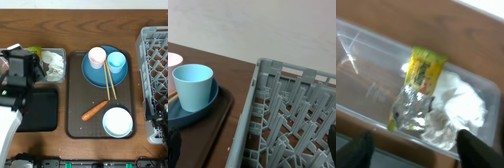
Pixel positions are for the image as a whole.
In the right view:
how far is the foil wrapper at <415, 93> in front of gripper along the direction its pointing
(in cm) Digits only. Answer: 14.1
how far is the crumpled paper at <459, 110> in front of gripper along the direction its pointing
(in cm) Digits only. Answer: 14.8
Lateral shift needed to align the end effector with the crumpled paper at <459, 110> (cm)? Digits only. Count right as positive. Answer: 8.1
